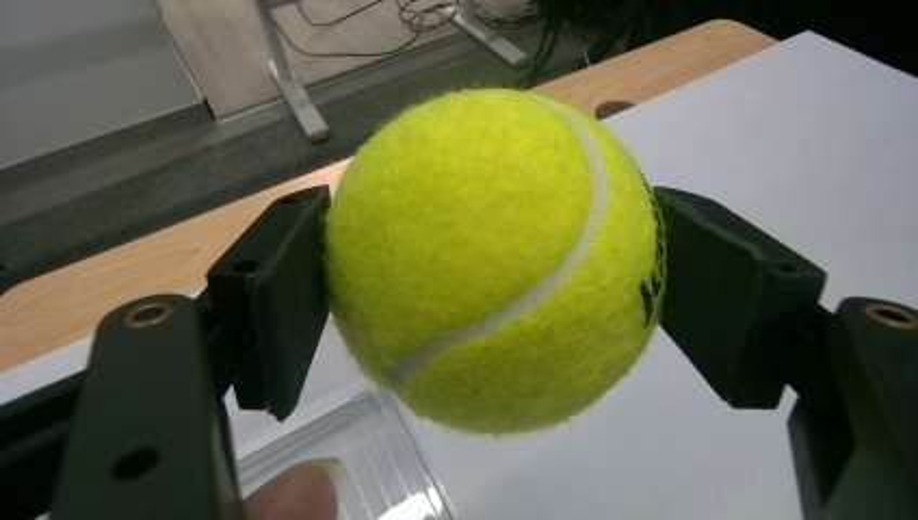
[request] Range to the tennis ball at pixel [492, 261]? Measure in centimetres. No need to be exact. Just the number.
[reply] 8
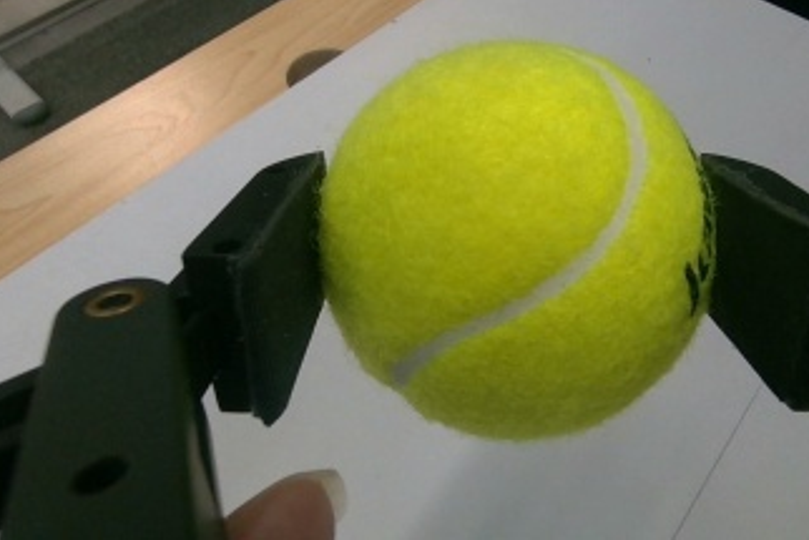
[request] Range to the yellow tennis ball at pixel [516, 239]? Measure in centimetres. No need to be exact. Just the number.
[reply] 8
